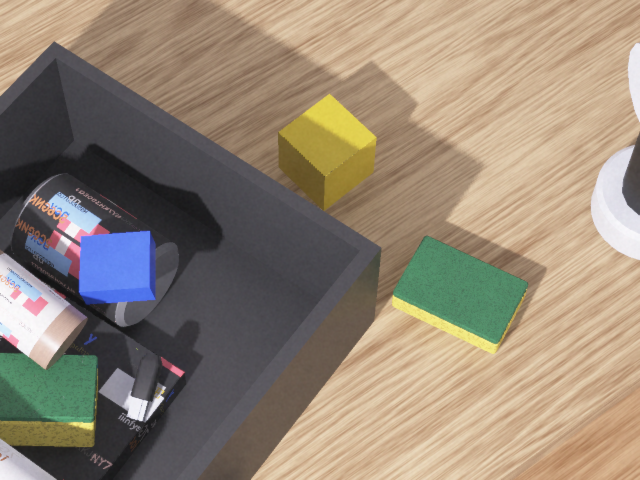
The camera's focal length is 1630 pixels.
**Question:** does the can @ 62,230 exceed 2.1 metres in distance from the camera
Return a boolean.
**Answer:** False

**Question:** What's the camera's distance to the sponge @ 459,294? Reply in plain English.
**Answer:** Somewhere near 1.242 metres.

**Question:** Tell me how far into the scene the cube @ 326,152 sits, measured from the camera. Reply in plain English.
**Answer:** Looks like 1.265 metres.

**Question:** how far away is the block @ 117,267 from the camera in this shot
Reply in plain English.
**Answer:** 1.166 metres or so.

